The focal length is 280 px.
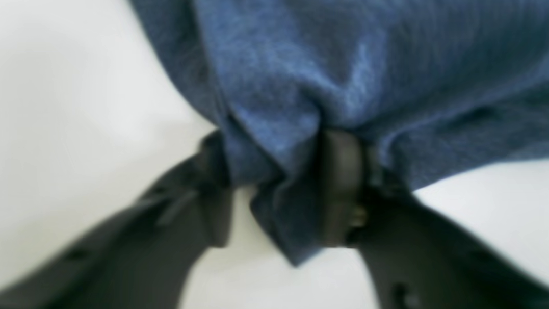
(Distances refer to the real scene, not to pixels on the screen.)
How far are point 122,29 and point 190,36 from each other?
0.094 ft

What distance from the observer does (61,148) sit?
0.114 m

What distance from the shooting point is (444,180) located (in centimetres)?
10.6

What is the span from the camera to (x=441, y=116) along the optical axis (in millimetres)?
102

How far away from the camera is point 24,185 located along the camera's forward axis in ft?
0.380

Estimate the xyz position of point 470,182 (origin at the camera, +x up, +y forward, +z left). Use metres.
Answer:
(-0.011, 0.108, -0.079)

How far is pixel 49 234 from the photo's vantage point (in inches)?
4.61

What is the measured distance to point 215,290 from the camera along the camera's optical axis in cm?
11.5

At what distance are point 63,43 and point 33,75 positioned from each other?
18 millimetres

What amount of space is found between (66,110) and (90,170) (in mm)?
25

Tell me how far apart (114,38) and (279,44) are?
0.064m

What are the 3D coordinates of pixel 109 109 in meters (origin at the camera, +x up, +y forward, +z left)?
(0.018, 0.111, 0.064)

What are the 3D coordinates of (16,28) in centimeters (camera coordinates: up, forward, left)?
(4.9, 11.0, 10.0)

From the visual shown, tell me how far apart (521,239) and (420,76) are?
81 mm

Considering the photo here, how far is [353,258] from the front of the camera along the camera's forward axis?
0.111m

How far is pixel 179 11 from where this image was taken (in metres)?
0.101

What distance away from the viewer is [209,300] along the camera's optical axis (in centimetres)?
11.6

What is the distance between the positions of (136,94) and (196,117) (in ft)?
0.081
